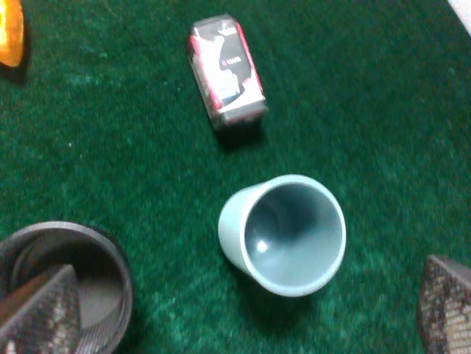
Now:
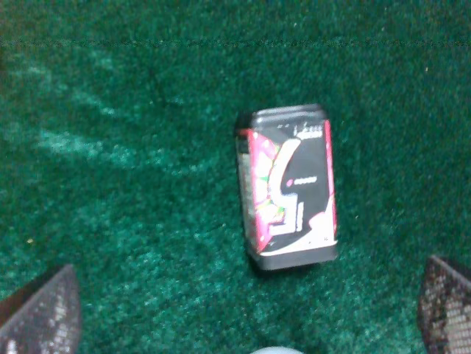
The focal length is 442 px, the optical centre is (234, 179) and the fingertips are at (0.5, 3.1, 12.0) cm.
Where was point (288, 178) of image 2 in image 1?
[222, 60]
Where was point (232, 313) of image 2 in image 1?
[215, 177]
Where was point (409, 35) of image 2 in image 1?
out of view
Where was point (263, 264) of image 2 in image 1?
[221, 121]
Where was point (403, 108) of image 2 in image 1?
[294, 24]
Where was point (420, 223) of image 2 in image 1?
[327, 96]
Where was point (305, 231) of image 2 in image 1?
[242, 91]
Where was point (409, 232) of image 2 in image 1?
[321, 103]
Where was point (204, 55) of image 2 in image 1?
[156, 11]
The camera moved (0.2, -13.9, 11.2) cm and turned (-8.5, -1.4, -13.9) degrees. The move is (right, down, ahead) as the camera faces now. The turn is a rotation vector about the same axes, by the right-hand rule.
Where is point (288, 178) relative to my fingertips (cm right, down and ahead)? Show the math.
Same point in image 1: (222, 60)
Lens distortion: small
Corrected for the turn = (222, 60) rotated by (8.5, 1.4, 13.9) degrees = (271, -11)
Disparity in y = -11 - 178 = -189 px
Pixels from centre = -11 - 179 = -190 px
Depth = (focal length · move down - pixels from centre · move ahead) / disparity = (442 · (-13.9) - (-190) · 11.2) / (-189) = (-6143.8 - (-2128)) / (-189) = -4015.8 / (-189) = 21.2 cm
Right of the camera = (x - centre x) · depth / focal length = (288 - 234) · 21.2 / 442 = 2.6 cm
Down from the camera = (y - centre y) · depth / focal length = (178 - 179) · 21.2 / 442 = 0.0 cm
From the fingertips = (right, down, depth) - fingertips = (2.6, 0.0, 21.2) - (0.5, 3.1, 12.0) = (2.1, -3.1, 9.2) cm
Would closing now pinch that exact spot? no
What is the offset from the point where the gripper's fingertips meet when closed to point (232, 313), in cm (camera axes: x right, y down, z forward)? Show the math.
Same point in image 1: (215, 177)
Lens distortion: small
Corrected for the turn = (215, 177) rotated by (8.5, 1.4, 13.9) degrees = (235, 108)
Disparity in y = 108 - 313 = -205 px
Pixels from centre = 108 - 179 = -71 px
Depth = (focal length · move down - pixels from centre · move ahead) / disparity = (442 · (-13.9) - (-71) · 11.2) / (-205) = (-6143.8 - (-795.2)) / (-205) = -5348.6 / (-205) = 26.1 cm
Right of the camera = (x - centre x) · depth / focal length = (232 - 234) · 26.1 / 442 = -0.1 cm
Down from the camera = (y - centre y) · depth / focal length = (313 - 179) · 26.1 / 442 = 7.9 cm
From the fingertips = (right, down, depth) - fingertips = (-0.1, 7.9, 26.1) - (0.5, 3.1, 12.0) = (-0.6, 4.8, 14.1) cm
Would closing now pinch that exact spot? no
